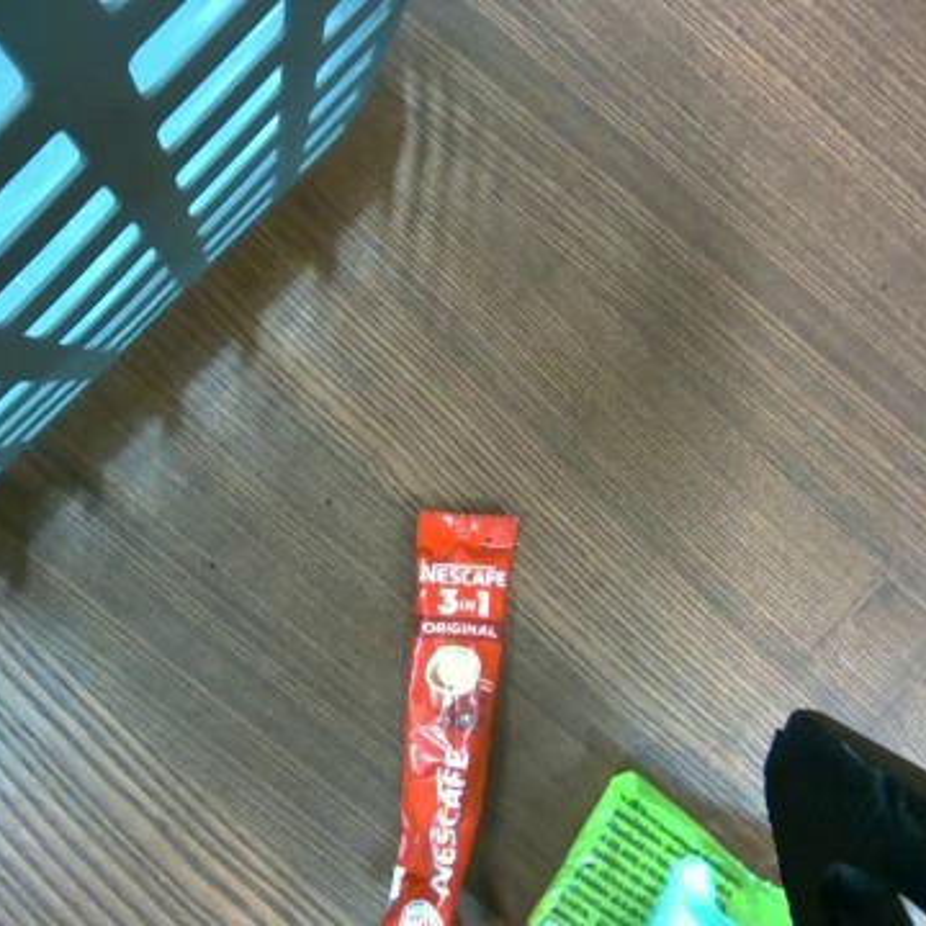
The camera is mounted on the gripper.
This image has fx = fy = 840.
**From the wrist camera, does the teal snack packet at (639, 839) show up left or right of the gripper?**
right

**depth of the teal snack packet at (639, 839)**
28.4 cm

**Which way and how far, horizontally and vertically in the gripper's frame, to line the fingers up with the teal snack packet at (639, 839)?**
9.7 cm to the right and 16.7 cm down

